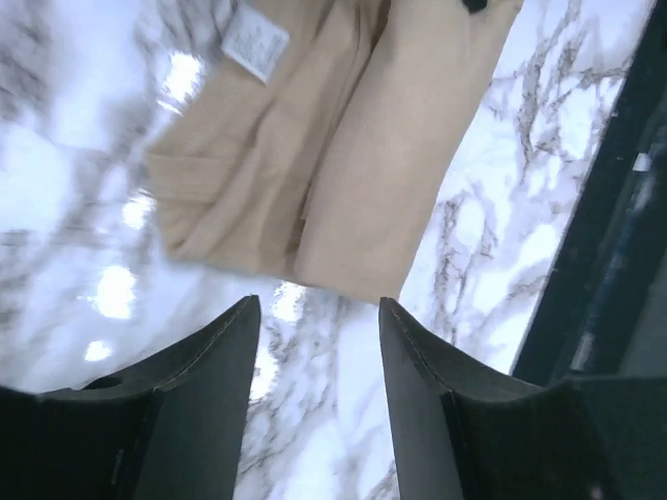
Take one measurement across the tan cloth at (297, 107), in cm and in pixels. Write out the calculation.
Physical span ≈ 14.1 cm
Edge pixels: (217, 73), (445, 170)
Span in pixels = sqrt((445 - 217)^2 + (170 - 73)^2) = 248 px
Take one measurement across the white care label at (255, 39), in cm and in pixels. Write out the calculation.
Physical span ≈ 3.1 cm
Edge pixels: (238, 63), (269, 20)
Span in pixels = sqrt((269 - 238)^2 + (63 - 20)^2) = 53 px
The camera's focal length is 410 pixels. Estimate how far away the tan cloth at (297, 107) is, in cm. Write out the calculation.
Depth = focal length * physical span / span in pixels = 410 * 14.1 / 248 = 23.3 cm
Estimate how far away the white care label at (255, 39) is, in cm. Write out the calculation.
Depth = focal length * physical span / span in pixels = 410 * 3.1 / 53 = 24.0 cm
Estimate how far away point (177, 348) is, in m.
0.10
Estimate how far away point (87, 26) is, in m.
0.20
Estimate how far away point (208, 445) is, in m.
0.09
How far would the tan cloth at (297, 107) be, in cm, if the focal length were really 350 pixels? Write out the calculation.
Depth = focal length * physical span / span in pixels = 350 * 14.1 / 248 = 19.9 cm
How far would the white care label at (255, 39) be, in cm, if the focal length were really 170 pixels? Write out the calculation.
Depth = focal length * physical span / span in pixels = 170 * 3.1 / 53 = 9.9 cm
